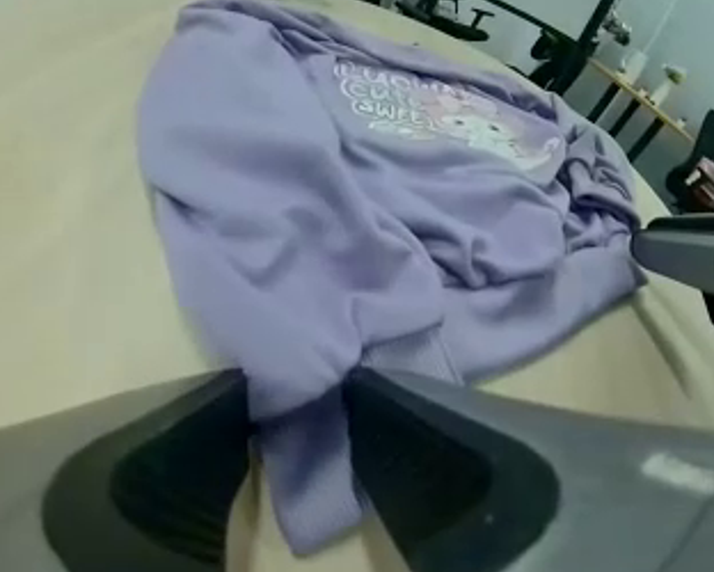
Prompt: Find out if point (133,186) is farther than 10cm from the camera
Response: Yep.

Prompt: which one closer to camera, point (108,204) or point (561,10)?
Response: Point (108,204).

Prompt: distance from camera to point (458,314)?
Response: 15cm.

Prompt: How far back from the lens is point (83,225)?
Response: 12cm.

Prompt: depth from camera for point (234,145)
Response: 14cm.

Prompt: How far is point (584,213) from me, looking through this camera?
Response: 26cm.

